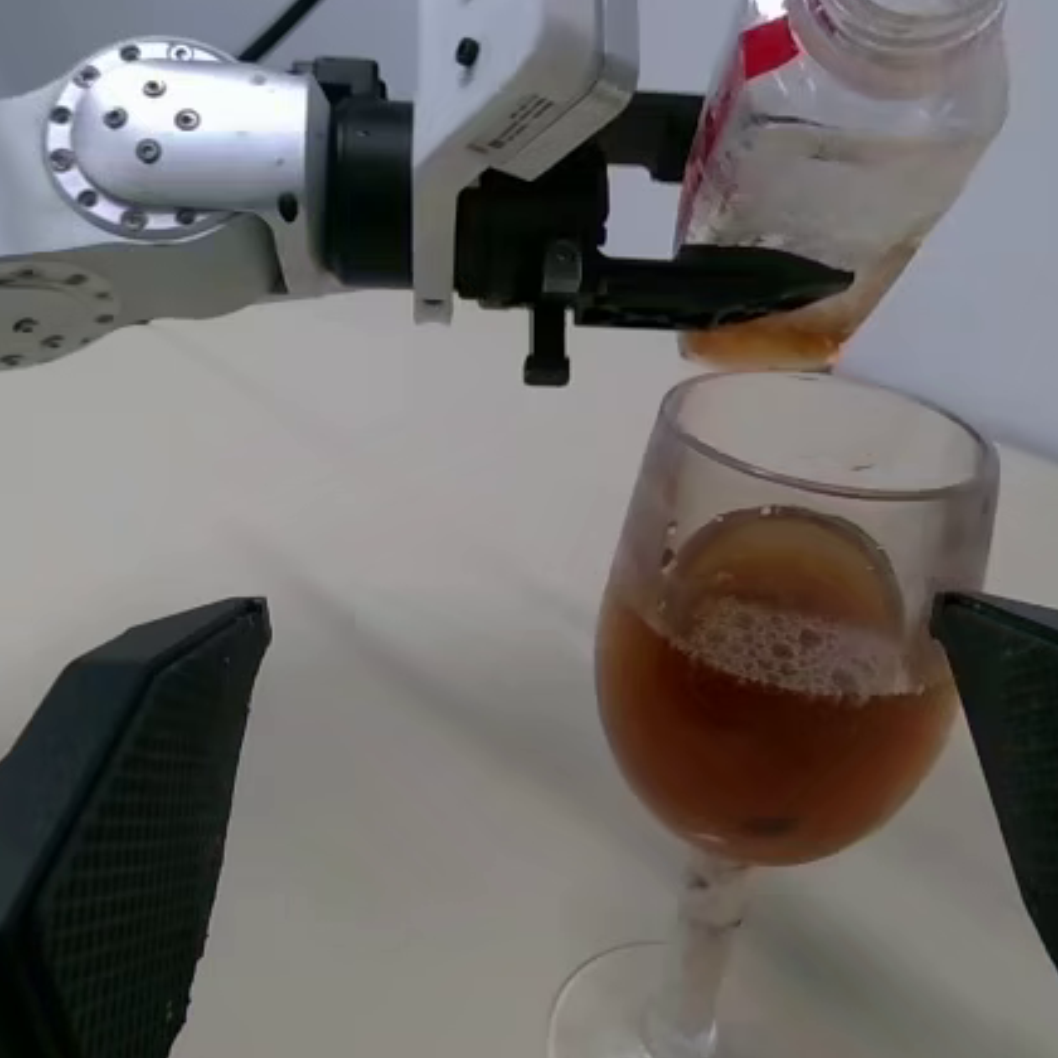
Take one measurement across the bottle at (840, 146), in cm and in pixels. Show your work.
Real size ≈ 6.3 cm
Edges: (697, 139), (981, 153)
Apparent size = √((981 - 697)² + (153 - 139)²) = 284 px
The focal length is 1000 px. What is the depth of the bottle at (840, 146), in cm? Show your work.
Depth = focal length × real size / apparent size = 1000 × 6.3 / 284 = 22.2 cm
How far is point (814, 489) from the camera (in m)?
0.165
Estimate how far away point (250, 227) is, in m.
0.245
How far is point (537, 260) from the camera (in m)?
0.246
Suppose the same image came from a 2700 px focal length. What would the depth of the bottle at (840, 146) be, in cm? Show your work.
Depth = focal length × real size / apparent size = 2700 × 6.3 / 284 = 59.9 cm
